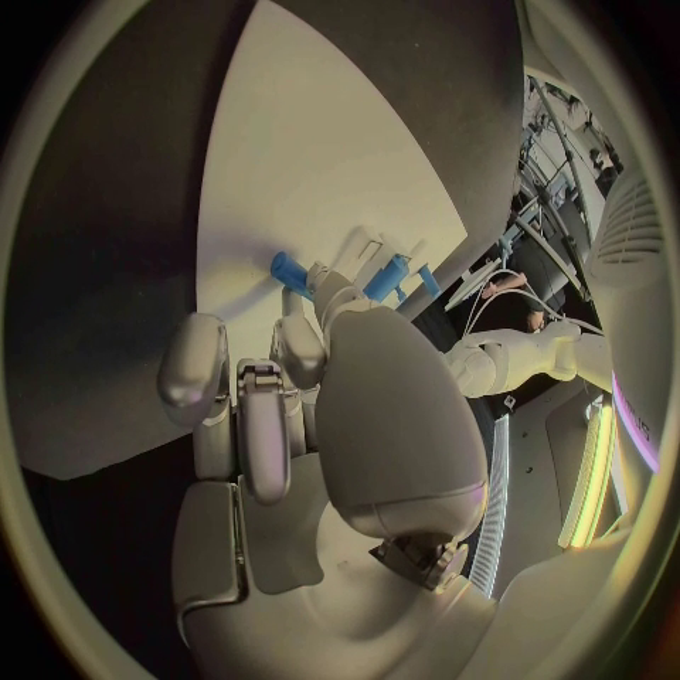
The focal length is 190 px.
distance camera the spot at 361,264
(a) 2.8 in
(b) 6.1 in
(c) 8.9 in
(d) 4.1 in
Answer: (b) 6.1 in
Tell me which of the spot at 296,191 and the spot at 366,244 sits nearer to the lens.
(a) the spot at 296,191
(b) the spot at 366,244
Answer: (a) the spot at 296,191
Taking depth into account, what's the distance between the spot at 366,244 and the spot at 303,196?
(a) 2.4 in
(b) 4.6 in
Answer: (a) 2.4 in
